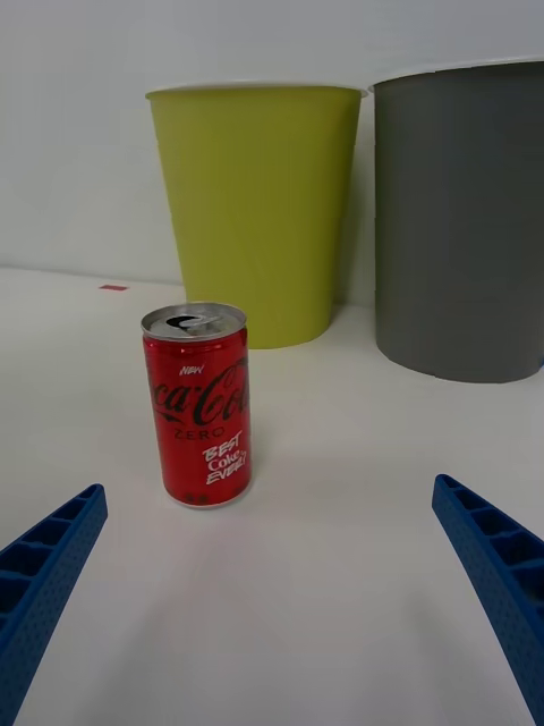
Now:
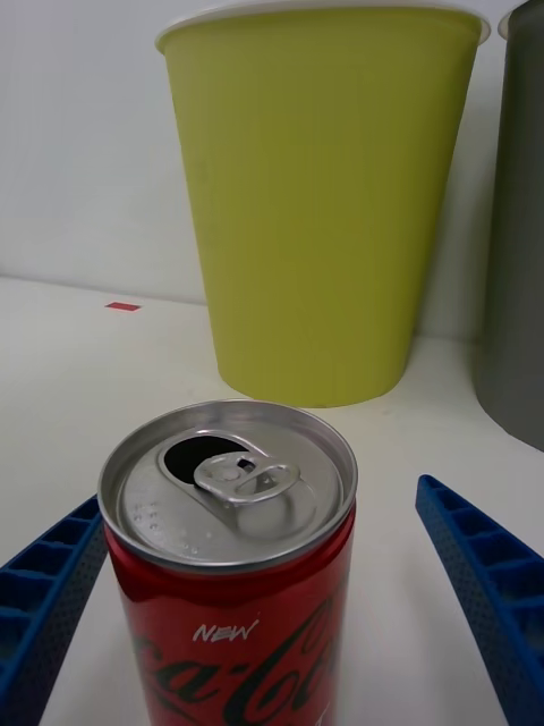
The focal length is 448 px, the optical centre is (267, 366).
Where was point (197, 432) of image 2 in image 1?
[179, 312]
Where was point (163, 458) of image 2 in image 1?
[165, 319]
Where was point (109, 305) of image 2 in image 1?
[102, 287]
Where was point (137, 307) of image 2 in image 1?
[125, 288]
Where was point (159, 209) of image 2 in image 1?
[142, 207]
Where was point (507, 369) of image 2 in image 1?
[387, 316]
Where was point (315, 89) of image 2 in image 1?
[250, 133]
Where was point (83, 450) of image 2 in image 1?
[97, 375]
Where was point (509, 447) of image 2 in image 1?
[388, 368]
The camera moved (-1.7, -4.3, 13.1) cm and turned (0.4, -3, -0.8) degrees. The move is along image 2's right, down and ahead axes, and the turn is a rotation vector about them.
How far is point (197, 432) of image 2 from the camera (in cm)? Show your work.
Match in image 1: (179, 312)
Lens distortion: small
Corrected for the turn = (179, 312) rotated by (-0.4, 3, 0.8) degrees = (204, 315)
Parallax in y = 315 − 432 = -117 px
Pixels from centre = 315 − 366 = -51 px
Depth = (focal length × move down − pixels from centre × move ahead) / parallax = (448 × (-4.3) − (-51) × 13.1) / (-117) = (-1926.4 − (-668.1)) / (-117) = -1258.3 / (-117) = 10.8 cm
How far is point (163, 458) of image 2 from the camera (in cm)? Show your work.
Match in image 1: (165, 319)
Lens distortion: small
Corrected for the turn = (165, 319) rotated by (-0.4, 3, 0.8) degrees = (190, 321)
Parallax in y = 321 − 458 = -137 px
Pixels from centre = 321 − 366 = -45 px
Depth = (focal length × move down − pixels from centre × move ahead) / parallax = (448 × (-4.3) − (-45) × 13.1) / (-137) = (-1926.4 − (-589.5)) / (-137) = -1336.9 / (-137) = 9.8 cm
